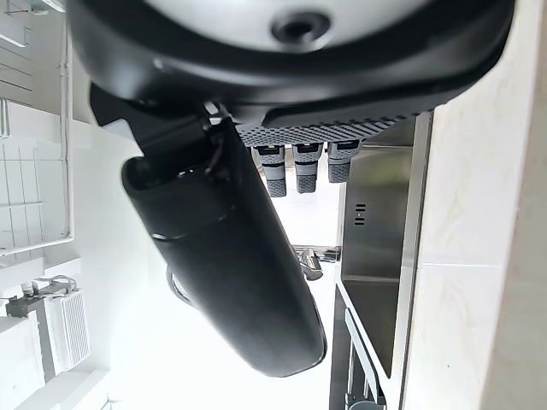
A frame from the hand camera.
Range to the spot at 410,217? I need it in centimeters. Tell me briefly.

The spot at 410,217 sits about 25.0 centimetres away.

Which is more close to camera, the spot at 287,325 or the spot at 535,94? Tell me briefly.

The spot at 287,325, it seems.

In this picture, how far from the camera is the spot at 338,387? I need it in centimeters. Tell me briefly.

Estimated at 62.7 centimetres.

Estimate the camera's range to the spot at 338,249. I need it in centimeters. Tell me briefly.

Roughly 55.1 centimetres.

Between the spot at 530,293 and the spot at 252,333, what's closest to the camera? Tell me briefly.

The spot at 252,333, it seems.

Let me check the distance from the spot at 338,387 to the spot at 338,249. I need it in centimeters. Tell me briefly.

35.4 centimetres

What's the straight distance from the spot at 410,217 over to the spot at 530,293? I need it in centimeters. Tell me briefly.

Around 11.5 centimetres, point to point.

